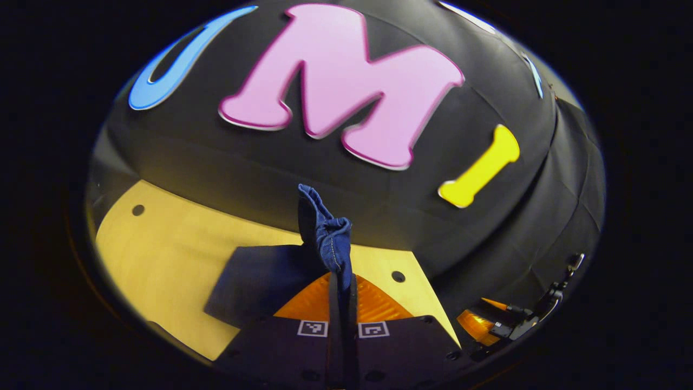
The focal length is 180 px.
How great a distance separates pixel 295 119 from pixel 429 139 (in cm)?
23.8

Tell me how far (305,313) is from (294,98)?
0.922ft

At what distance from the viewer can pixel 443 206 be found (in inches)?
16.13

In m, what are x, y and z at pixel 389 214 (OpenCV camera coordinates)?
(0.107, 0.047, 0.416)

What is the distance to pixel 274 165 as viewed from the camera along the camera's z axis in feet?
0.958

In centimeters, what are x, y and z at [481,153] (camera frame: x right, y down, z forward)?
(31.2, -11.7, 29.8)

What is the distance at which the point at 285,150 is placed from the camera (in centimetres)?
27.4

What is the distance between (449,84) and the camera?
202 mm

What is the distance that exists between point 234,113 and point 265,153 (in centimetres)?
10.1

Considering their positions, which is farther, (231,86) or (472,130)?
(472,130)

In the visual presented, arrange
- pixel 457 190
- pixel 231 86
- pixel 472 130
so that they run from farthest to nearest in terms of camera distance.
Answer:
pixel 457 190, pixel 472 130, pixel 231 86

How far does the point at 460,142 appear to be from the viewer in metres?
0.279

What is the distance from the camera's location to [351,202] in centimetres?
37.4

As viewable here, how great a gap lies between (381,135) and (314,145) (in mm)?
116

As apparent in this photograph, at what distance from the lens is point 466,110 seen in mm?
235

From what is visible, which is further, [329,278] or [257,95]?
[257,95]

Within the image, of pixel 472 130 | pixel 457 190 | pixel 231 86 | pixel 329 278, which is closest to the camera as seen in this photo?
pixel 329 278

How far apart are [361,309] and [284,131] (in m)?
0.279

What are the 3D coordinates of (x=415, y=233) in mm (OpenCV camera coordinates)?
(211, 121, 486)

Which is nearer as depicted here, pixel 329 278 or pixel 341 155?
pixel 329 278

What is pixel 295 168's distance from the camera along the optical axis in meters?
0.301

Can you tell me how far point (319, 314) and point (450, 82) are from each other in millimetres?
385

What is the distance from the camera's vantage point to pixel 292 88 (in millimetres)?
199
